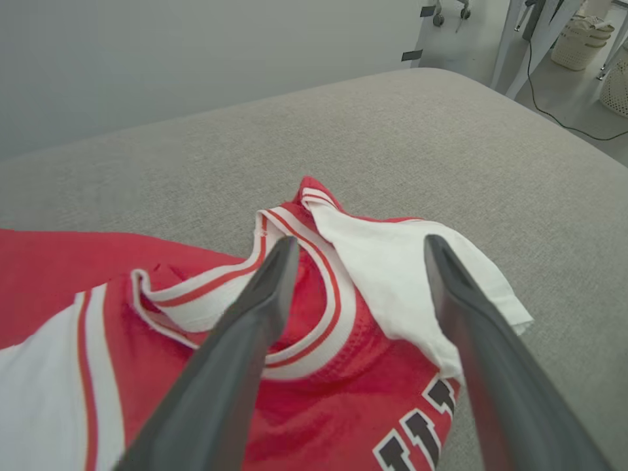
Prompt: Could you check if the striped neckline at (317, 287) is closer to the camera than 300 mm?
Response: yes

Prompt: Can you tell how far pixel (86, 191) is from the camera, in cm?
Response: 24.1 cm

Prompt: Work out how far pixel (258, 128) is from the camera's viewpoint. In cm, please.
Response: 32.3 cm

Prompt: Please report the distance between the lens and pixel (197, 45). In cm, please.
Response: 48.9 cm

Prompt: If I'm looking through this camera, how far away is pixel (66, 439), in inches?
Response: 5.3 in

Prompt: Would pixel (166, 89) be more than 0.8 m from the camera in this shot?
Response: no

